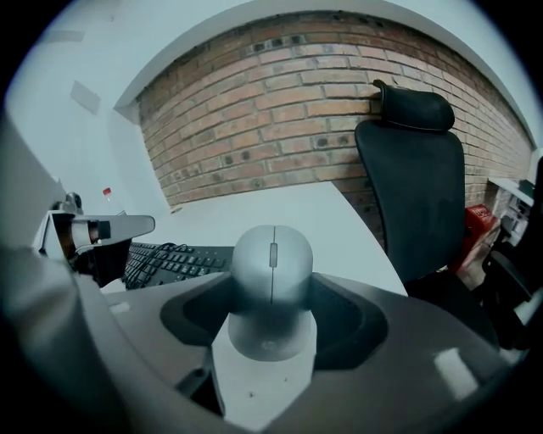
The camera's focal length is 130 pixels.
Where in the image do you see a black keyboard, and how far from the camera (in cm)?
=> column 174, row 258, 19 cm
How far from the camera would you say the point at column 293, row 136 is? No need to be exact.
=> 41 cm
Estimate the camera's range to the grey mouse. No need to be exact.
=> 8 cm
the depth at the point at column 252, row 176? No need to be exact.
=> 51 cm
